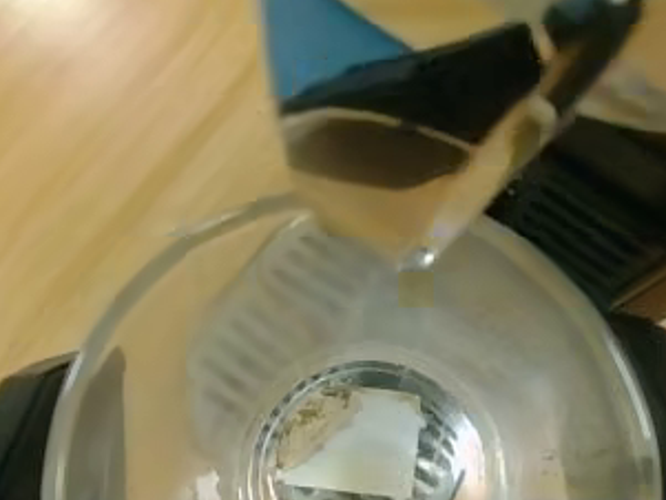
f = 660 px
<question>Is the spot at pixel (660, 253) less than 200 mm out from the lens? (yes/no)</question>
<answer>Yes</answer>
<question>Give me the range from the camera to the spot at pixel (63, 29).</question>
<answer>About 247 mm</answer>
<question>How far does the spot at pixel (63, 211) lie from the point of view of this shot?</question>
<answer>About 224 mm</answer>
